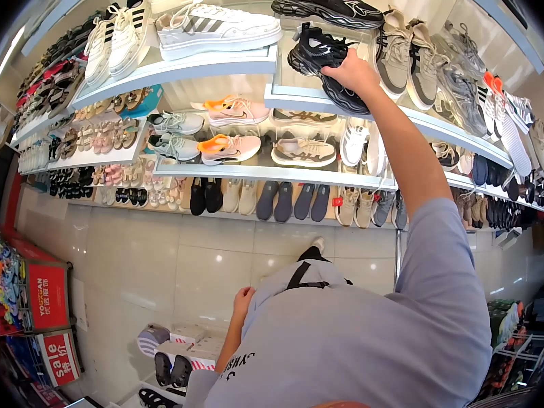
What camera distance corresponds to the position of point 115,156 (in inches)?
29.60

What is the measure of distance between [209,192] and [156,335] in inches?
47.23

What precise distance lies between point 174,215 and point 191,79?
1053mm

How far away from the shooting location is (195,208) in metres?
1.241

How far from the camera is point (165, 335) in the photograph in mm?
1249

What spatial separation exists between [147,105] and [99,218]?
5.891 feet

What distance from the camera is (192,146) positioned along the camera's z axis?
0.840m

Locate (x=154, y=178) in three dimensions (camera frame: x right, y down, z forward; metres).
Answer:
(-0.686, -0.151, 1.076)

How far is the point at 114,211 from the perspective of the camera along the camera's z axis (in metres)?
1.599

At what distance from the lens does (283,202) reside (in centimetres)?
124.6

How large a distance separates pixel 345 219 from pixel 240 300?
2.813 feet

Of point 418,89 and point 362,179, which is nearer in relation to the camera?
point 418,89

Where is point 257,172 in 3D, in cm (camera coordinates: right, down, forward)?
(-6.8, -14.8, 97.7)

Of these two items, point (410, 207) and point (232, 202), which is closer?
point (410, 207)

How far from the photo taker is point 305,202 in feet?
4.010

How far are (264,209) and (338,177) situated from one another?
0.486 m

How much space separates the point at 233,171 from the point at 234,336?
715 mm

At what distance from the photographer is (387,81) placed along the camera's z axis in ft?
1.306

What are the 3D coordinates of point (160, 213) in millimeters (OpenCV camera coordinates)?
(-901, 72, 1514)

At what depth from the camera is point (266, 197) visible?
123.1 cm

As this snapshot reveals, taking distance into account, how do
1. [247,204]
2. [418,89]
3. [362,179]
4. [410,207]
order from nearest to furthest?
[410,207] < [418,89] < [362,179] < [247,204]

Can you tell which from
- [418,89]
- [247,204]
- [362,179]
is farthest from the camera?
[247,204]

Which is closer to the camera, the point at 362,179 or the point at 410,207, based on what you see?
the point at 410,207
